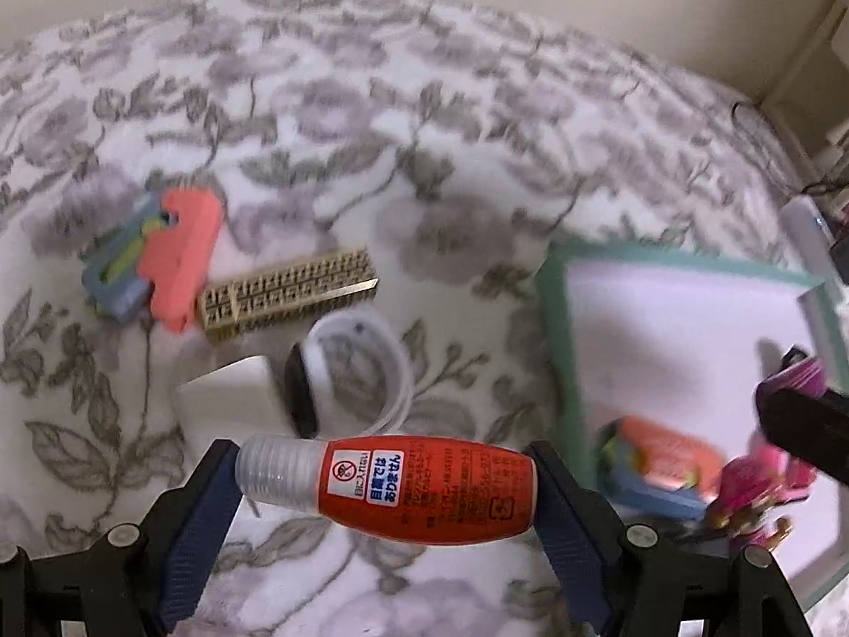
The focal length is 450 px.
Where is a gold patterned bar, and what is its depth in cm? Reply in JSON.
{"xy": [290, 297], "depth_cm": 19.1}
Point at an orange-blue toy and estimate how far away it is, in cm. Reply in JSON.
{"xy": [163, 261], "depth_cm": 18.5}
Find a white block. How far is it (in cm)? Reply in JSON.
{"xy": [236, 399], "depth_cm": 15.6}
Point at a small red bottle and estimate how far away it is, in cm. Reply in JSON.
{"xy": [417, 489], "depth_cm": 9.8}
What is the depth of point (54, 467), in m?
0.16
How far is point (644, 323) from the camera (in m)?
0.22
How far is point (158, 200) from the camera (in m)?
0.20
